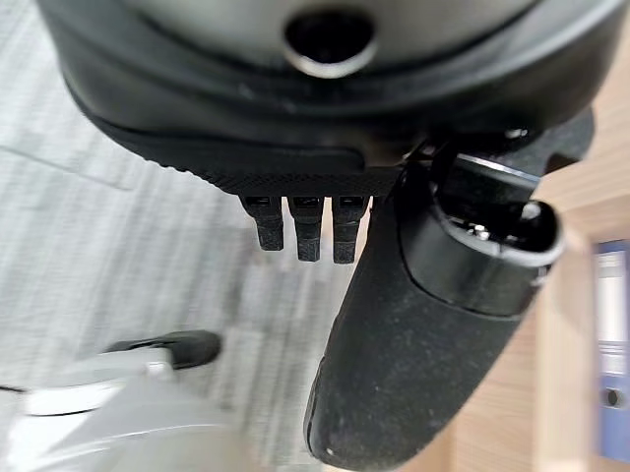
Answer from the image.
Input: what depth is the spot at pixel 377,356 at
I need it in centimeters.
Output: Somewhere near 8.1 cm.
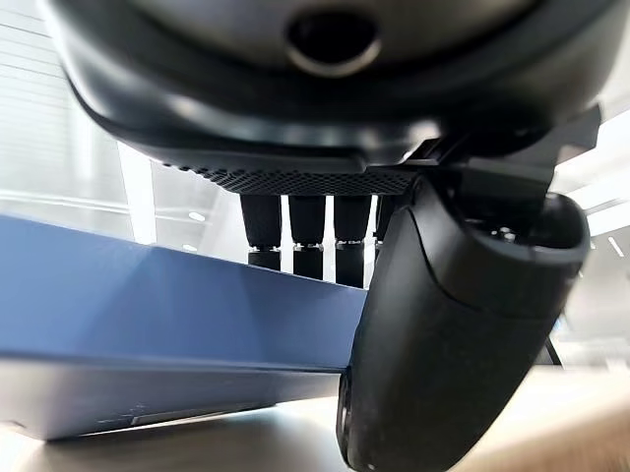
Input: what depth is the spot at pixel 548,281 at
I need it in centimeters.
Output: Somewhere near 5.5 cm.
